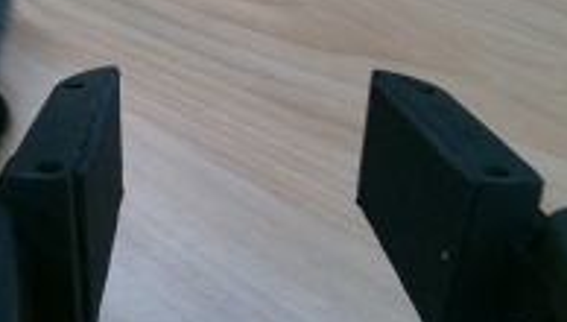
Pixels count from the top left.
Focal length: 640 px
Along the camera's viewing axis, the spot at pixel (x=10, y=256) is 63 mm out.
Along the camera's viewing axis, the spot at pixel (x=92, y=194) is 77 mm out.
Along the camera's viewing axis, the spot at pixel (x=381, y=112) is 99 mm out.
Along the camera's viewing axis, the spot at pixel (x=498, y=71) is 230 mm out.
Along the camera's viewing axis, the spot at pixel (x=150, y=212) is 156 mm out.
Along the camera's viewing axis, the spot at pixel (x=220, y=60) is 197 mm out.
